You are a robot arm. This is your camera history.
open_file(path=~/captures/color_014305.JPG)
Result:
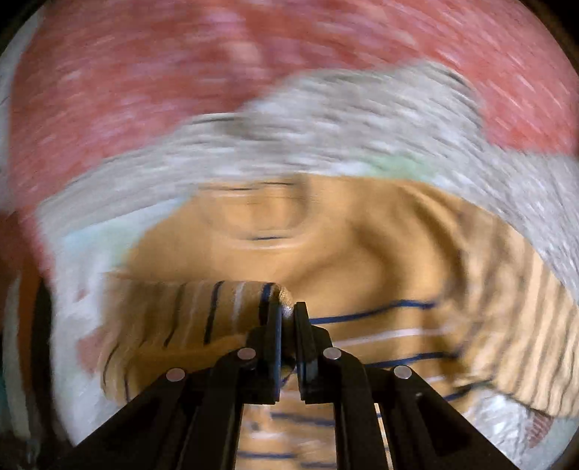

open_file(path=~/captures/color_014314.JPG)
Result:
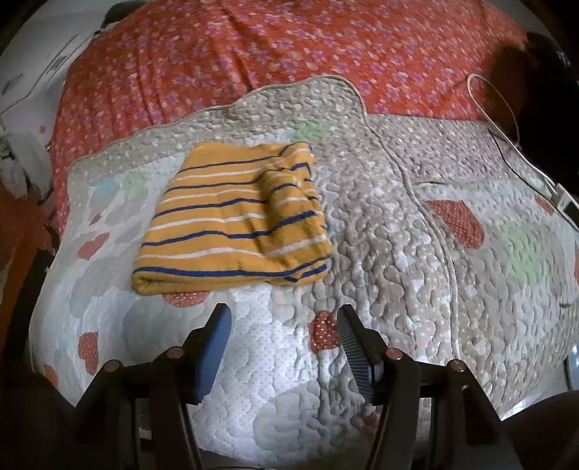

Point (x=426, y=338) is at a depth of 0.151 metres.
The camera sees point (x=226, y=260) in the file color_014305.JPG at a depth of 0.227 metres.
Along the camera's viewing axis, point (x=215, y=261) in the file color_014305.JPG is 0.229 metres out.
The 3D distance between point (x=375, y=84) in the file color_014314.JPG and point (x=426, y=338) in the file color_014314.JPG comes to 0.497 metres.
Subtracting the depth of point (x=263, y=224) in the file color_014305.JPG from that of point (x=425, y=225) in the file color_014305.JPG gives -0.088 metres.
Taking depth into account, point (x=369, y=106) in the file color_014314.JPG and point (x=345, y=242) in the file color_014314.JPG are 0.360 metres apart.
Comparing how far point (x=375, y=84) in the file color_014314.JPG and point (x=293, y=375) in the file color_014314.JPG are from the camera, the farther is point (x=375, y=84) in the file color_014314.JPG.
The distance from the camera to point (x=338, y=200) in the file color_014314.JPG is 0.271 metres.
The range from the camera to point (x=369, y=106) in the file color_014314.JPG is 0.421 metres.
